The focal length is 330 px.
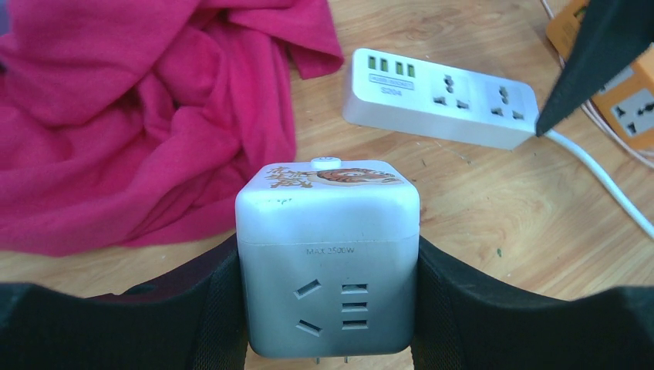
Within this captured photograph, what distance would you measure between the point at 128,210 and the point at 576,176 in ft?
1.14

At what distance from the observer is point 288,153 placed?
0.618 ft

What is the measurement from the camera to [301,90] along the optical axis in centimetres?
26.1

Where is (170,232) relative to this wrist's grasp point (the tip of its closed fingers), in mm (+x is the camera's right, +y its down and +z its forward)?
(-91, 6, 38)

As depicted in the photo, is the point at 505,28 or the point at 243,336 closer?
the point at 243,336

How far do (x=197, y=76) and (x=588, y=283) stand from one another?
12.59 inches

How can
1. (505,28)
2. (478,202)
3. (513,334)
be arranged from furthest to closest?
(505,28) → (478,202) → (513,334)

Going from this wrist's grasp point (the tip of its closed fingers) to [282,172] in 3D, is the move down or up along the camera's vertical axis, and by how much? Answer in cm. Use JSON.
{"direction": "up", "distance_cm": 2.4}

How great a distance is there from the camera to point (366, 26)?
11.94 inches

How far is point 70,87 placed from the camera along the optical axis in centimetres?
17.4

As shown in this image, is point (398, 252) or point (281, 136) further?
point (281, 136)

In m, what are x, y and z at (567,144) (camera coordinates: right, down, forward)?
(0.209, -0.039, 0.294)

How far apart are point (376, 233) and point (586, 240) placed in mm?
265

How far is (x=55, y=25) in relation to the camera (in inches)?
6.05

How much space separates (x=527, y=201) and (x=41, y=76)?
33.3cm

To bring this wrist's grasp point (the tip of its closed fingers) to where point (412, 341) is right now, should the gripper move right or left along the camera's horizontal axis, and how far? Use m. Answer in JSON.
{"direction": "right", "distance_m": 0.029}

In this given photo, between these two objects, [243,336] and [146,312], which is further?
[243,336]

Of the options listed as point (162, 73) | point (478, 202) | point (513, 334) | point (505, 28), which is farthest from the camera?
point (505, 28)

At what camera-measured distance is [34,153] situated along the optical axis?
172 mm

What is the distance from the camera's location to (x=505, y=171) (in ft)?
0.91

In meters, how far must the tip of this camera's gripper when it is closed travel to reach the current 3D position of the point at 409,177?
0.12

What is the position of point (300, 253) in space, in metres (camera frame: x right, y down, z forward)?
(-0.009, 0.019, 0.096)

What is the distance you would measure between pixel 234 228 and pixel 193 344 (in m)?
0.13

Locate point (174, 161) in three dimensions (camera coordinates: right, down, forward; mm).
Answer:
(-82, -14, 172)

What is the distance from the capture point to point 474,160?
275mm

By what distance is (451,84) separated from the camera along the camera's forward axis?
26.1 centimetres

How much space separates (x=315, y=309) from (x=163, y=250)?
135 millimetres
